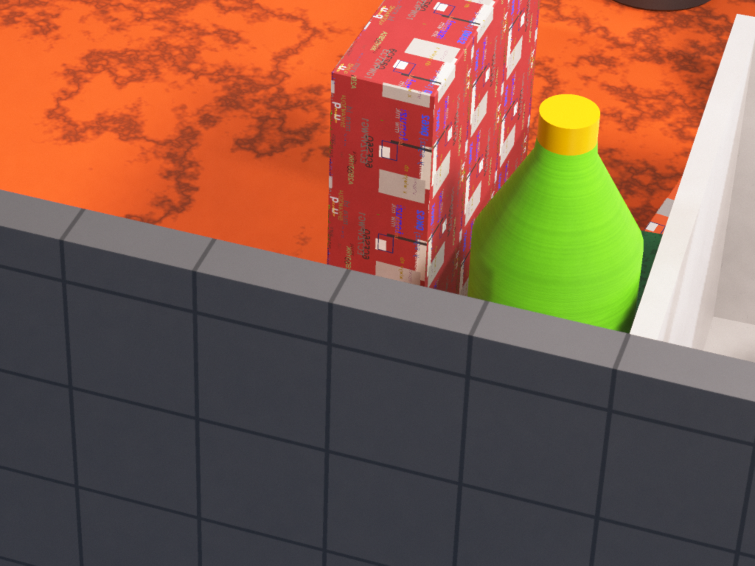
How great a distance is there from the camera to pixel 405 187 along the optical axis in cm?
128.5

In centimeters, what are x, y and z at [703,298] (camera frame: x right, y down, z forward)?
(19.4, 0.9, 146.2)

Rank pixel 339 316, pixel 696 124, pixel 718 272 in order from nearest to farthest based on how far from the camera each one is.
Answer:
pixel 339 316 < pixel 718 272 < pixel 696 124

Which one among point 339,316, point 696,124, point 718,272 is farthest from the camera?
point 696,124

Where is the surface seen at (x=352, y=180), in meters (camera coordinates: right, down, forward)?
(-0.013, -0.054, 1.295)

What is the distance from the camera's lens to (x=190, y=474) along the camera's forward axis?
93.1cm

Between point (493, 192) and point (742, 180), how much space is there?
7.07 inches

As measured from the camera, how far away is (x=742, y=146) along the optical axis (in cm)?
149.0

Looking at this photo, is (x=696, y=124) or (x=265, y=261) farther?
(x=696, y=124)

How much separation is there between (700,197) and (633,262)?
89 mm

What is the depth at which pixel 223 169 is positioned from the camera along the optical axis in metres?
1.69

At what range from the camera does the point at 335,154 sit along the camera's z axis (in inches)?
50.75

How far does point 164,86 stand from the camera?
5.808ft

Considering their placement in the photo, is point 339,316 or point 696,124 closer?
point 339,316

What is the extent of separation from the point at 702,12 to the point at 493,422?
1.06 metres

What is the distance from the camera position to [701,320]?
1480 mm

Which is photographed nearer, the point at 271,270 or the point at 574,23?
the point at 271,270

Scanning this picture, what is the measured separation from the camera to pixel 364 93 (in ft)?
4.13

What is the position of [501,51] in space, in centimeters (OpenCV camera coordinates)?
(6.8, -12.7, 135.3)

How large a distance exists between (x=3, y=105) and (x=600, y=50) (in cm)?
44.1

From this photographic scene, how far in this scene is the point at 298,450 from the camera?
0.91 metres

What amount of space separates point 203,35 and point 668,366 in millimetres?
1038

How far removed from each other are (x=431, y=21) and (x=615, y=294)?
18.1 cm
